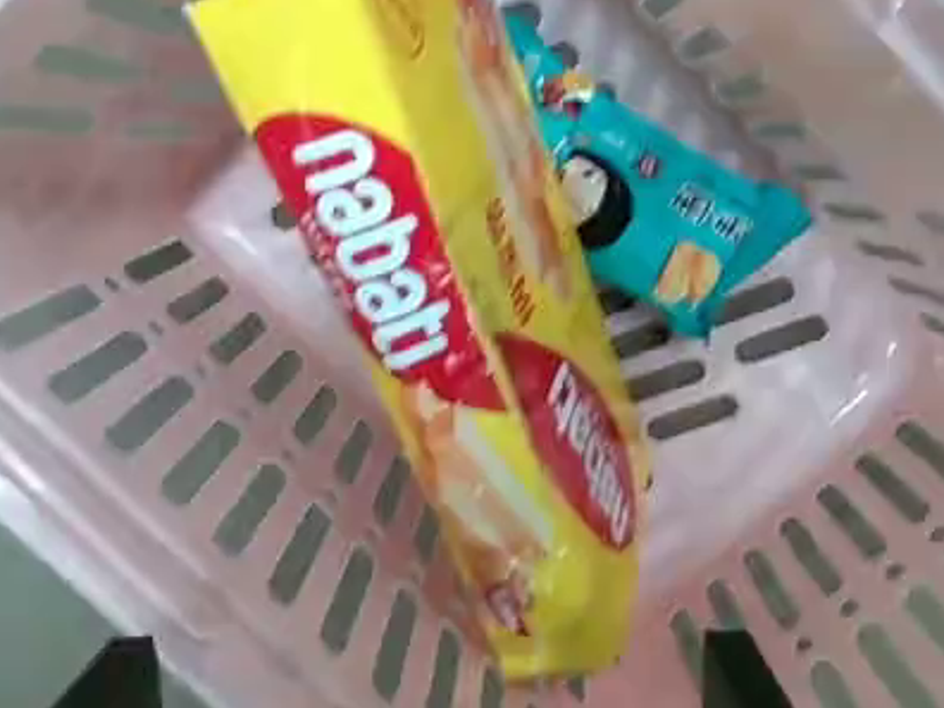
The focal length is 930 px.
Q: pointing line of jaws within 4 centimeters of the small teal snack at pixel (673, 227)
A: no
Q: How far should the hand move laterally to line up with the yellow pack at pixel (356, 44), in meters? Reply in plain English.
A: Lining my fingers up with the yellow pack at pixel (356, 44) takes a sideways move of 0.017 meters to the left.
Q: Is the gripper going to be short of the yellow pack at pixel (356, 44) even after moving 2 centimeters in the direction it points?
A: yes
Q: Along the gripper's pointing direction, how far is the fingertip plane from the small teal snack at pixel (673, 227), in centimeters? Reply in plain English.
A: The remaining forward travel before the fingers are even with the small teal snack at pixel (673, 227) is 13.2 centimeters.
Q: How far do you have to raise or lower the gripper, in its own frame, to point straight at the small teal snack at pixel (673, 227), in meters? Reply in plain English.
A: In the end effector's frame, the vertical correction needed to align with the small teal snack at pixel (673, 227) is 0.067 meters up.
